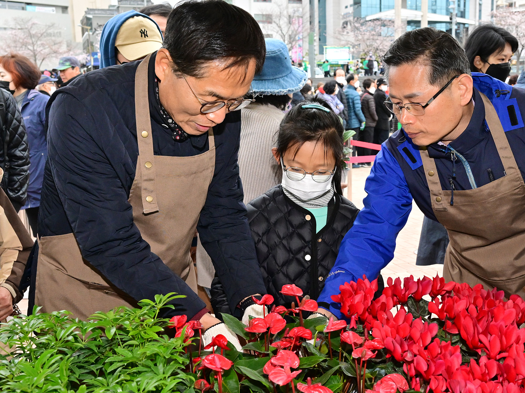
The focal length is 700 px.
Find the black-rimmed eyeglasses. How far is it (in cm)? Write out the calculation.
Pixel: (414, 106)
Edge pixels: (391, 112), (459, 76)
Size in the image = √((459 − 391)² + (112 − 76)²) = 77 px
True size ≈ 17.8 cm
Distance from the camera = focal length × true size ÷ size in the image = 700 × 17.8 ÷ 77 = 161.8 cm
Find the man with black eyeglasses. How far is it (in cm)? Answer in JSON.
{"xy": [152, 172], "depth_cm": 150.0}
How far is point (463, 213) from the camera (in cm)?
176.1
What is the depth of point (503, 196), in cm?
171.5
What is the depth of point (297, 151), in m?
1.957
